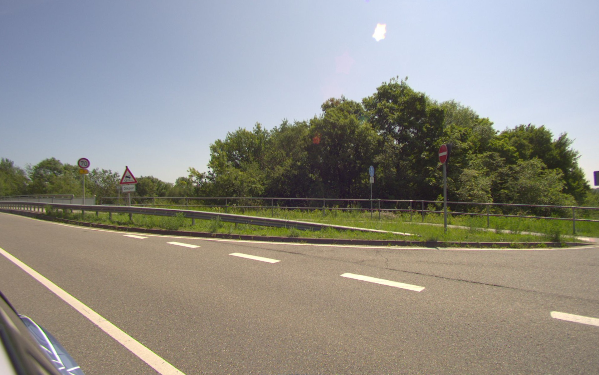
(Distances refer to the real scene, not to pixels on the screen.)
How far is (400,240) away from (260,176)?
24782 mm

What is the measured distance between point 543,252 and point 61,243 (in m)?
13.4

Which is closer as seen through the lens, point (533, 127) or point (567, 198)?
point (567, 198)

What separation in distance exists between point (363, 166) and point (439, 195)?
6355mm

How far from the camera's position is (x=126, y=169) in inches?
549

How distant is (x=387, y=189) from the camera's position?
27801 millimetres

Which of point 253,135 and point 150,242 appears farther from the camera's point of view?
point 253,135

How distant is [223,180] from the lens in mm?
27299

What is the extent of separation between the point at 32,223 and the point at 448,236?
2118 cm

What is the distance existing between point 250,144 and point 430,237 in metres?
29.0

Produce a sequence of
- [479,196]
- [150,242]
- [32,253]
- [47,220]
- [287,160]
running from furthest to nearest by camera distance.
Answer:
1. [287,160]
2. [479,196]
3. [47,220]
4. [150,242]
5. [32,253]

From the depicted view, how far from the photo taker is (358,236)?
30.5ft

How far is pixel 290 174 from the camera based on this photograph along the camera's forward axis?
25.1m

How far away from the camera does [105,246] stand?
8807 millimetres

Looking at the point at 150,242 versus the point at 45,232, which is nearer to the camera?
the point at 150,242

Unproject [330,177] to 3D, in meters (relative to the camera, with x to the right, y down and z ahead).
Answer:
(3.13, -0.75, 27.11)

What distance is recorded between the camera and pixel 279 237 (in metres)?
9.38

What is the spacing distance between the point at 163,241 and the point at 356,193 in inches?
804

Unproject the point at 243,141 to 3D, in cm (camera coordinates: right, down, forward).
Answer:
(-601, -511, 3651)

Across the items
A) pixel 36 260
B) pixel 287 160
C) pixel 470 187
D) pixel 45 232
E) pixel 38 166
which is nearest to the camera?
pixel 36 260

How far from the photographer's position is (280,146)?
32958 millimetres

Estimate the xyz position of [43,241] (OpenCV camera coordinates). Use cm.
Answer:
(-800, 171, 991)

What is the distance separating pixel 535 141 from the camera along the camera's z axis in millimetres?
35951
